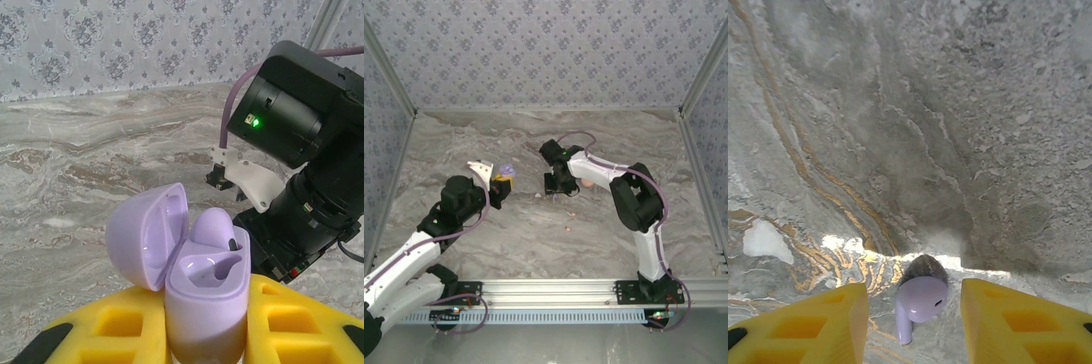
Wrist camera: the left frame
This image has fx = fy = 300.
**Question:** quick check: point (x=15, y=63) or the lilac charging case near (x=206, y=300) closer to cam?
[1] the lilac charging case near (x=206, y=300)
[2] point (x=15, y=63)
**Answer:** 1

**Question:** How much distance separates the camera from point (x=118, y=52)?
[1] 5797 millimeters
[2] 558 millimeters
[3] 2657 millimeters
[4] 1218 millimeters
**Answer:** 2

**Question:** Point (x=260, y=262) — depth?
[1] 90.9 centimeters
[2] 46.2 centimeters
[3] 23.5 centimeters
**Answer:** 3

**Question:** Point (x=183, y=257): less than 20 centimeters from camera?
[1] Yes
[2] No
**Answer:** 1

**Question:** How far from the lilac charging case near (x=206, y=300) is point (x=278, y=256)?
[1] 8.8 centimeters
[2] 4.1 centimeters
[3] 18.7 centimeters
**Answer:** 3

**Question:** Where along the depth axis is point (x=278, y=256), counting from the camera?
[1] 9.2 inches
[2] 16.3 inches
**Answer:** 1

